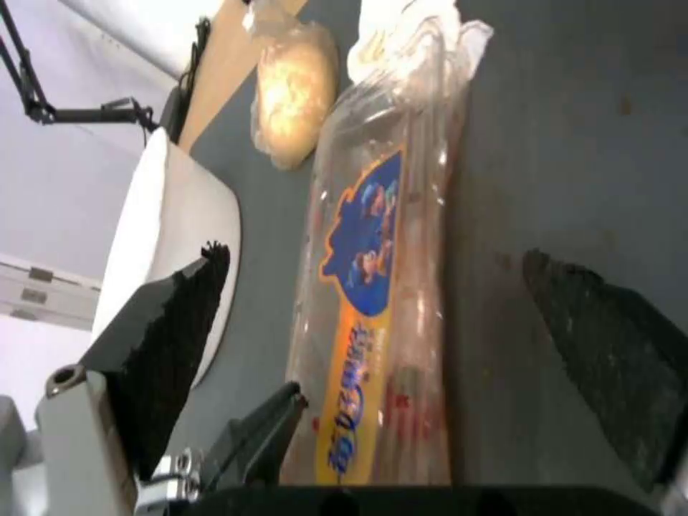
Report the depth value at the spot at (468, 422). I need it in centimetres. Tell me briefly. The camera is 16.2 cm from the spot at (468, 422).
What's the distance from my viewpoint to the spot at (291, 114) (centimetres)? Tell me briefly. Close to 28.2 cm.
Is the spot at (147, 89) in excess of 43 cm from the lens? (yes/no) Yes
